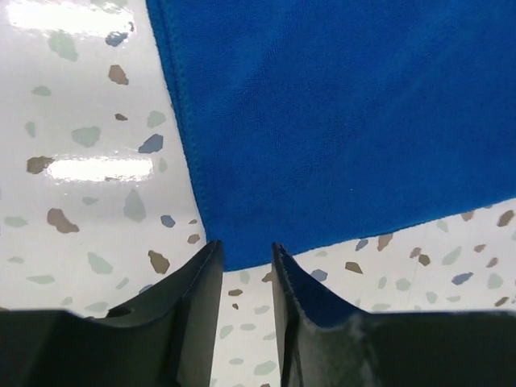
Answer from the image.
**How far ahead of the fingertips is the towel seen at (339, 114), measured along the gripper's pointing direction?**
The towel seen at (339, 114) is 8.4cm ahead.

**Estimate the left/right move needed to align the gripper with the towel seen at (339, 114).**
Close to 5.5cm to the right.

